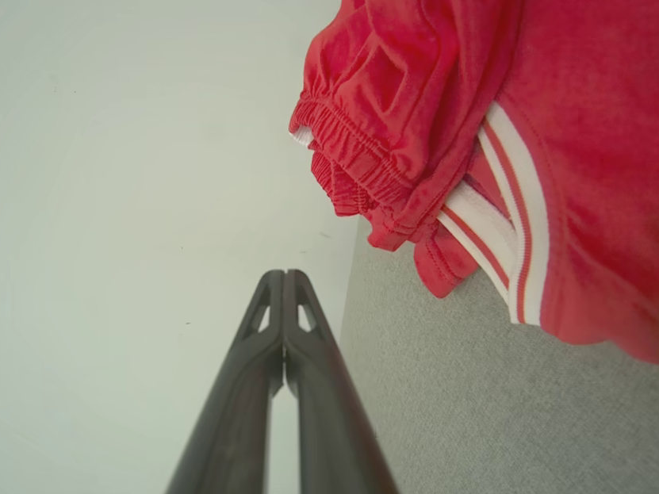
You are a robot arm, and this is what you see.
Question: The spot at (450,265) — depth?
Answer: about 206 mm

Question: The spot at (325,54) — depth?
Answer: about 203 mm

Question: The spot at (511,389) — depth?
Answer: about 184 mm

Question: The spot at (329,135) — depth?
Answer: about 178 mm

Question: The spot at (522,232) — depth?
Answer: about 148 mm

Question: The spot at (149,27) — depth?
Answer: about 477 mm

